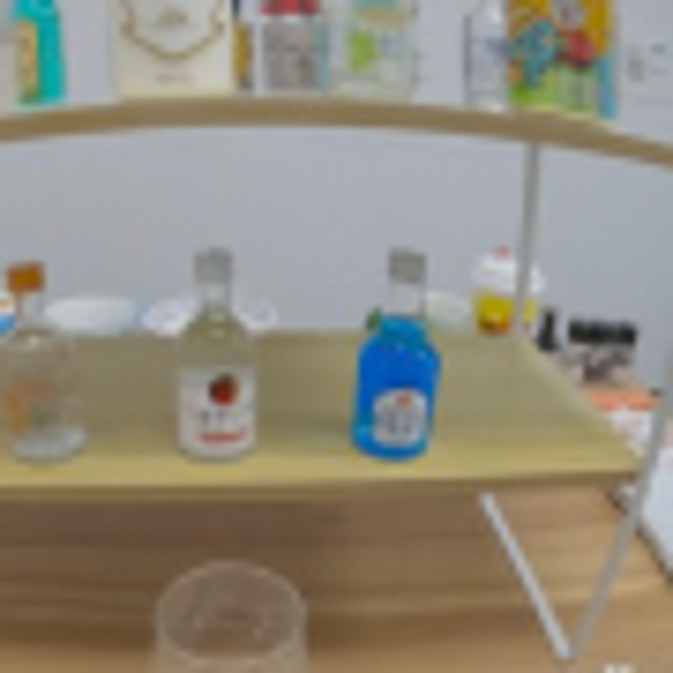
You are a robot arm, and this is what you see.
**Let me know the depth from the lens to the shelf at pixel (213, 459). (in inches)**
12.2

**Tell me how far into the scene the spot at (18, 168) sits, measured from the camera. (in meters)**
1.886

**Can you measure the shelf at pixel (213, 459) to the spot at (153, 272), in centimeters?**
188.3

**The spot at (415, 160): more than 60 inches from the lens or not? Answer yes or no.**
Yes.

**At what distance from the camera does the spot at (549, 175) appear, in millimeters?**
2186

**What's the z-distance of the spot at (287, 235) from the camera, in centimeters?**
212.4

